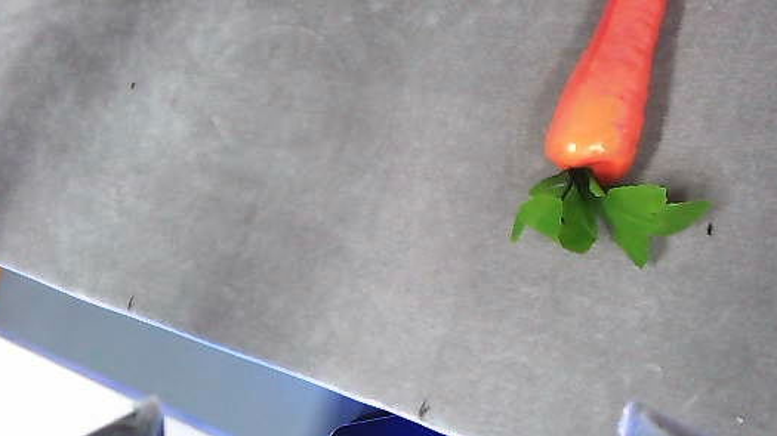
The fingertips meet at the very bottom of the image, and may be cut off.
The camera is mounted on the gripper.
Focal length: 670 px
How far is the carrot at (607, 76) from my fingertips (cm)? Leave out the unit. 23.3
